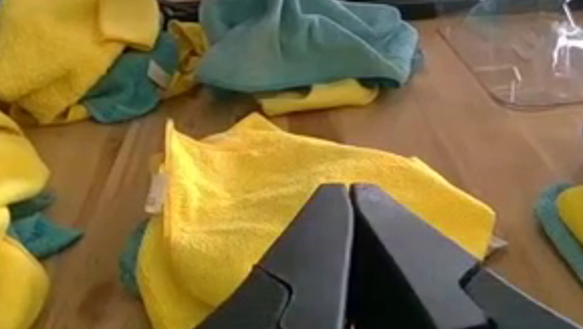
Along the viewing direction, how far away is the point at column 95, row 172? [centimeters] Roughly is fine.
48
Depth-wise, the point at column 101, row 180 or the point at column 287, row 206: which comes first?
point at column 287, row 206
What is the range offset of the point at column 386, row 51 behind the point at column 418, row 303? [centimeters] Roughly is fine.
52
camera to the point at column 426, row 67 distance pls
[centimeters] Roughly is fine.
62
